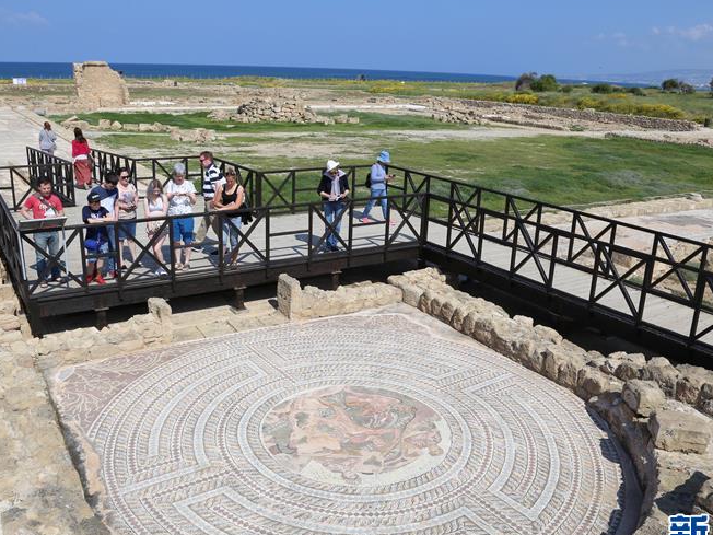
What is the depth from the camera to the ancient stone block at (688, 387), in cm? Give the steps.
Edge pixels: (692, 374), (682, 402)
Actual size parallel to the image plane ≈ 32.6 cm
Apparent size = √((692 - 682)² + (402 - 374)²) = 30 px
Focal length ≈ 690 px
Distance = focal length × actual size / apparent size = 690 × 32.6 / 30 = 749.8 cm
